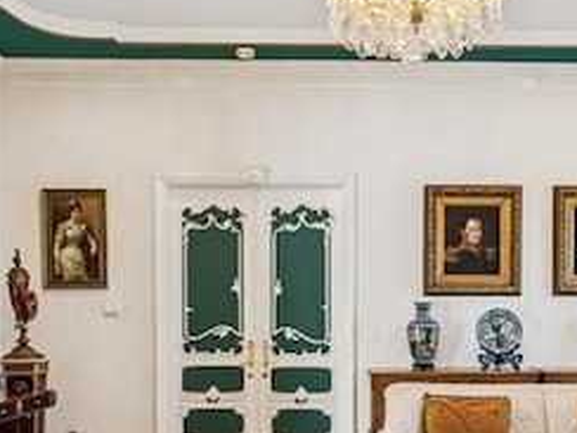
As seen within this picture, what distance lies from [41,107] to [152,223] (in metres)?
1.29

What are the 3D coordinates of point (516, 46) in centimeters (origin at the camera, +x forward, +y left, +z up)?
(627, -175, 129)

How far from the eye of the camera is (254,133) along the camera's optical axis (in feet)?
22.8

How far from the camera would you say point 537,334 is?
6.47m

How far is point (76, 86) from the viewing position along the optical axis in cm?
712

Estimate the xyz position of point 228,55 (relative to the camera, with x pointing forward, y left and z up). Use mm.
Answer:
(6782, 438, 1236)

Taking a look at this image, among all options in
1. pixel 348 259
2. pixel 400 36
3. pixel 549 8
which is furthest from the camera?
pixel 348 259

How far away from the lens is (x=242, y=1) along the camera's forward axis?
5.82 metres

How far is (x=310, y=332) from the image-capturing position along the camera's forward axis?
6.76m

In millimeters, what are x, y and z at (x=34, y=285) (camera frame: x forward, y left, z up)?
(6971, 2012, -579)

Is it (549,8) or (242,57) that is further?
(242,57)

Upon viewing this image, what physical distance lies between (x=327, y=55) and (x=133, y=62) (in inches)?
61.7

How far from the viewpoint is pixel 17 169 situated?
23.3ft

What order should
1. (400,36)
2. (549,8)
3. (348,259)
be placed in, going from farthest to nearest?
(348,259) > (549,8) > (400,36)

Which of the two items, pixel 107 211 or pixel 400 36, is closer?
pixel 400 36

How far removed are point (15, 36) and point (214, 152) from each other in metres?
1.62

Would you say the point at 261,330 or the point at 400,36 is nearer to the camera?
the point at 400,36

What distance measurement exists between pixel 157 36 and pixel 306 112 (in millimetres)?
1269

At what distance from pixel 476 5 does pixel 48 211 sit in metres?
4.47

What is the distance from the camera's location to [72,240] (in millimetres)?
6954

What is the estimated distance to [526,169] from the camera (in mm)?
6671

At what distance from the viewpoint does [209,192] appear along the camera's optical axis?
699cm

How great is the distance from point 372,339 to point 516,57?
253cm
